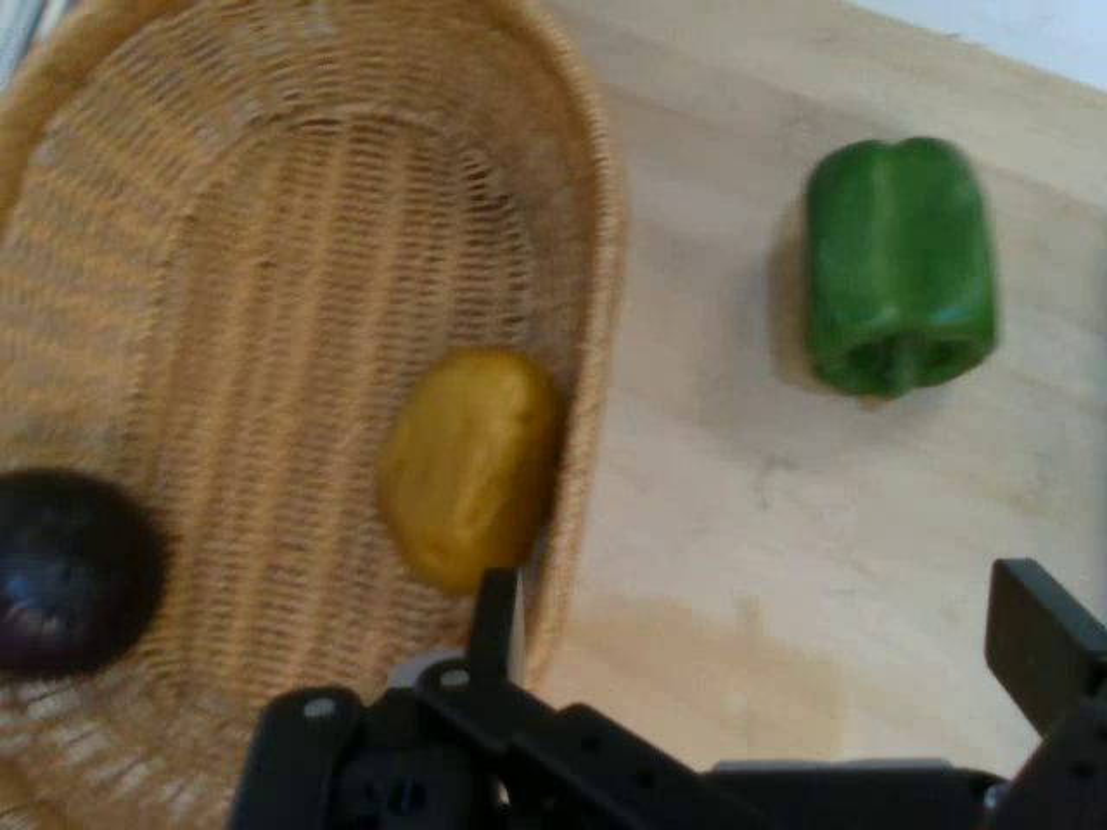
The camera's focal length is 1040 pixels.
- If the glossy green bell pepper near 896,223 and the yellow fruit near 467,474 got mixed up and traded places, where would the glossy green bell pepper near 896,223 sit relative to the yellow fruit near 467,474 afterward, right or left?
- left
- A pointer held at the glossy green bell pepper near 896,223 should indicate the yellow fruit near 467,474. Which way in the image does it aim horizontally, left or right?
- left
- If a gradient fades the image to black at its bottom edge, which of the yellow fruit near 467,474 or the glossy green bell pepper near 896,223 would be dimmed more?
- the yellow fruit
